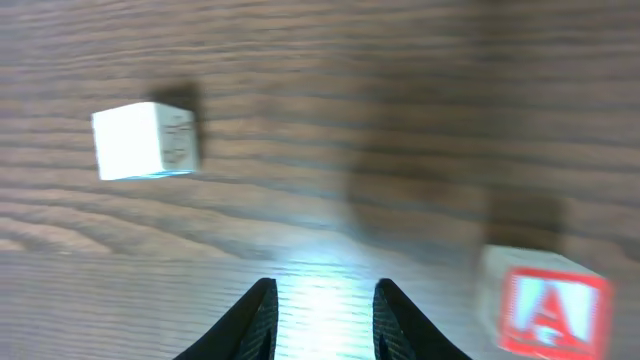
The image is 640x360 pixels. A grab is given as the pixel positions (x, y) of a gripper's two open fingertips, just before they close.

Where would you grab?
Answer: [[152, 197], [176, 92]]

